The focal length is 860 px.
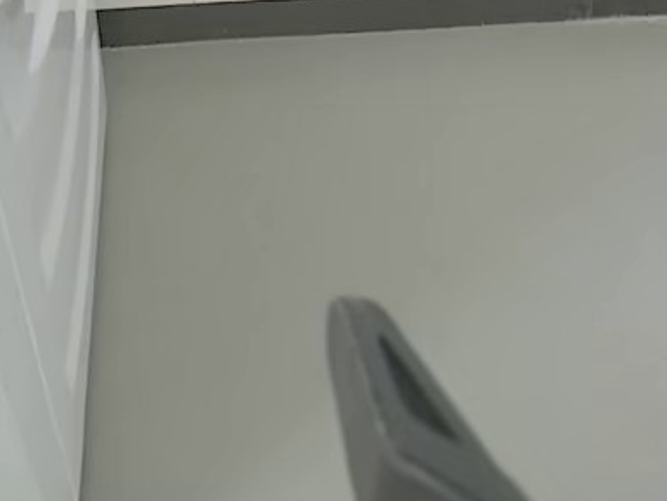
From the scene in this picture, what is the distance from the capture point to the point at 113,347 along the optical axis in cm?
61.9

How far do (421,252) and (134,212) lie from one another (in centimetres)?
24.2

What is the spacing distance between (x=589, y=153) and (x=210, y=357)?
1.303 ft

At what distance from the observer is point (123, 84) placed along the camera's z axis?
2.782 feet

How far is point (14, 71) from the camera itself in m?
0.37

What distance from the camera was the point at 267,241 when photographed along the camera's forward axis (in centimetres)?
70.8

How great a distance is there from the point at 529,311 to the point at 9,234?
445 mm

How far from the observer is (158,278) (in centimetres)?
67.1

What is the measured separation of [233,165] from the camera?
772 millimetres

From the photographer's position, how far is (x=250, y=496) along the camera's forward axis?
1.794ft

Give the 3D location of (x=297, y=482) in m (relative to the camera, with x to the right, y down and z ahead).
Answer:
(-0.024, 0.151, 0.558)

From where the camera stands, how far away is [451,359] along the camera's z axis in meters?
0.64

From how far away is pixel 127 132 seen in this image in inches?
31.32

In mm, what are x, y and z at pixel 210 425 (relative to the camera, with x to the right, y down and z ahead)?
(-85, 120, 581)

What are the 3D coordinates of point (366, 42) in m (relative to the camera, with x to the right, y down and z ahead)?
(0.030, -0.218, 0.918)
